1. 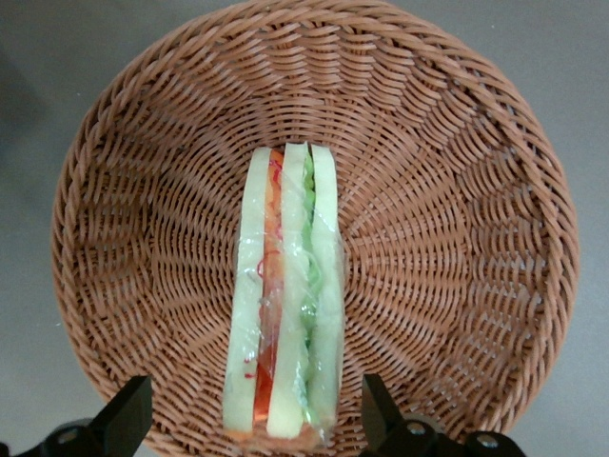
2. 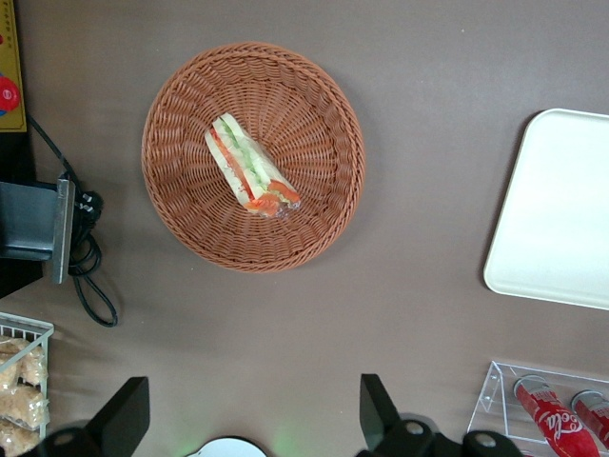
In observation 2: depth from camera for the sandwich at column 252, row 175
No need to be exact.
The estimated depth of the sandwich at column 252, row 175 from the camera is 0.42 metres.
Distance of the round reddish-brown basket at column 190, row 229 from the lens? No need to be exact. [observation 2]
The round reddish-brown basket at column 190, row 229 sits 0.52 metres from the camera.
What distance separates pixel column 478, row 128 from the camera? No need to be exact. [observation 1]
Pixel column 478, row 128 lies at roughly 0.20 metres from the camera.
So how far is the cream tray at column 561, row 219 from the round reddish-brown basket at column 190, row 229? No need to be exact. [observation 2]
The real-world distance between the cream tray at column 561, row 219 and the round reddish-brown basket at column 190, row 229 is approximately 0.53 metres.
